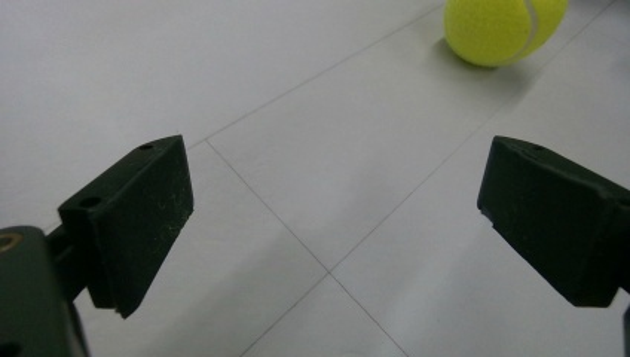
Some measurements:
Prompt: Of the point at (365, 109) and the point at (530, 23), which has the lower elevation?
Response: the point at (365, 109)

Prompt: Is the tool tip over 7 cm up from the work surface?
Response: no

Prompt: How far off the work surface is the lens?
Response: 13 cm

